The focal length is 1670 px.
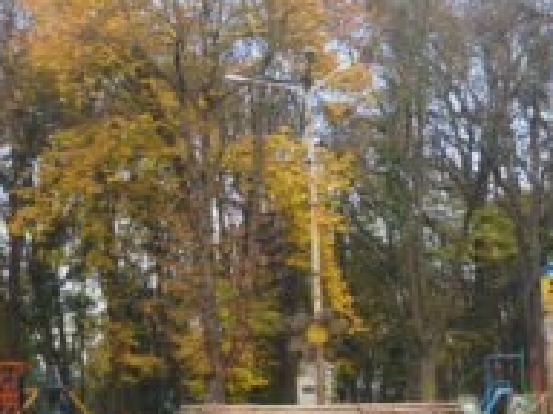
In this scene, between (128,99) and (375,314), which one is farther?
(375,314)

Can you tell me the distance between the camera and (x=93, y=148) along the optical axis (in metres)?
42.9

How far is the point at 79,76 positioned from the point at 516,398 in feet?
45.9

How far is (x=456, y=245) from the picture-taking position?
5024 cm

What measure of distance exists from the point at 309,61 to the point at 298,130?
3447 millimetres

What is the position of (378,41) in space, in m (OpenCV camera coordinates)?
(2.85, -4.62, 46.50)

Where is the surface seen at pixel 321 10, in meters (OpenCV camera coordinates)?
(1.14, -5.06, 42.67)

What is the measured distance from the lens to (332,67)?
44.3 meters

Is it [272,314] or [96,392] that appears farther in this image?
[96,392]

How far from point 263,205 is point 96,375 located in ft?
42.9

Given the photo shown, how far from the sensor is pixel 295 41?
4154cm

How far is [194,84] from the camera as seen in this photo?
1624 inches

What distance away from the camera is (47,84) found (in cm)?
4642

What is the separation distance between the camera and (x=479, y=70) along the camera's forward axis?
4742cm

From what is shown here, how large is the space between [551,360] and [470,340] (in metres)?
35.7

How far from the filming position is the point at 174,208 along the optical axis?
43.1 m

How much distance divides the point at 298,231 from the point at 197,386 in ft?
19.2

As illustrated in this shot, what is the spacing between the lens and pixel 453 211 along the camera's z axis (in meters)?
51.5

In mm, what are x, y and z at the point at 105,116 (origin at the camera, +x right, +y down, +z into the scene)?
(-4508, -2385, 43748)

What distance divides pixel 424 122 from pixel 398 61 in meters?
2.26
